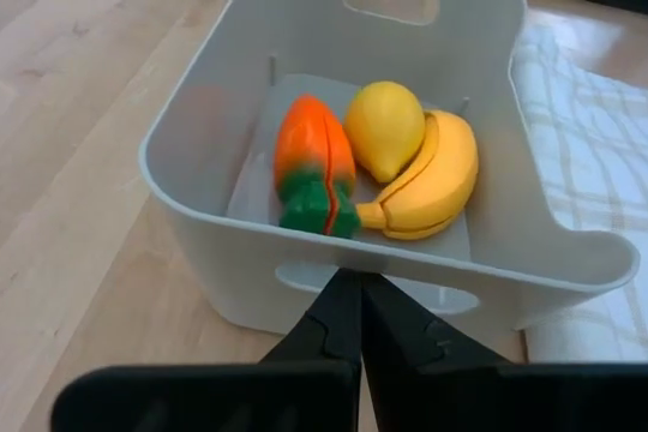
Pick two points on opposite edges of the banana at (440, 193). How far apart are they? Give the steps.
Real span ≈ 3.4 cm
Opposite edges: (406, 168), (461, 209)
Span in the image = √((461 - 406)² + (209 - 168)²) = 69 px
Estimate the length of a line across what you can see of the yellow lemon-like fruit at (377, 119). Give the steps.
Real span ≈ 4.4 cm
Opposite edges: (355, 97), (413, 155)
Span in the image = √((413 - 355)² + (155 - 97)²) = 82 px
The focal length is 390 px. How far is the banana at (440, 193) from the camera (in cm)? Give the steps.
Distance from the camera = focal length × real span / span in the image = 390 × 3.4 / 69 = 19.2 cm
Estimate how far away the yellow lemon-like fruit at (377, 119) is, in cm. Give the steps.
Distance from the camera = focal length × real span / span in the image = 390 × 4.4 / 82 = 20.9 cm
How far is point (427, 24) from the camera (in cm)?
23.4
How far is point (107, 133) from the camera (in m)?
0.211
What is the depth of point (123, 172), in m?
0.197
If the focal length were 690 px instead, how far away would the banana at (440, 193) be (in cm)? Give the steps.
Distance from the camera = focal length × real span / span in the image = 690 × 3.4 / 69 = 34.0 cm
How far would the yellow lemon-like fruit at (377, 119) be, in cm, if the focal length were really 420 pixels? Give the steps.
Distance from the camera = focal length × real span / span in the image = 420 × 4.4 / 82 = 22.5 cm
